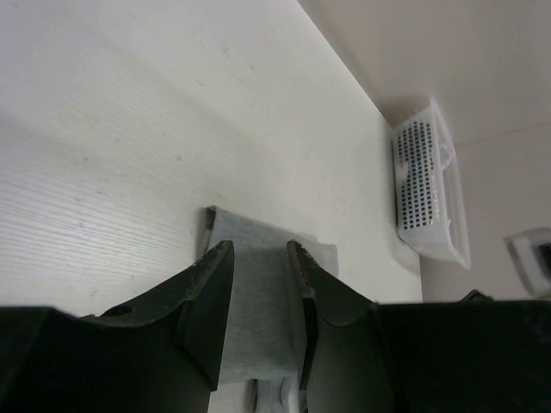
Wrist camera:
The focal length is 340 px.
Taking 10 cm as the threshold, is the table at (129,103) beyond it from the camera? yes
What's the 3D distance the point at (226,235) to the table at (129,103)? around 13.7 cm
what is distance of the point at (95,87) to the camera around 24.2 cm
